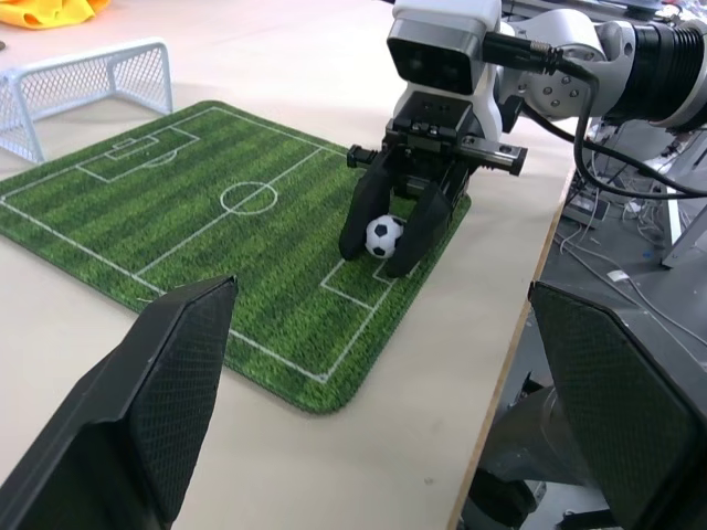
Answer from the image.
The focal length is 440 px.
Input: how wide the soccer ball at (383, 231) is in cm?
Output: That'd be about 1.7 cm.
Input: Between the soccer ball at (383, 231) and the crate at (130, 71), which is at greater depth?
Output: The crate is further away.
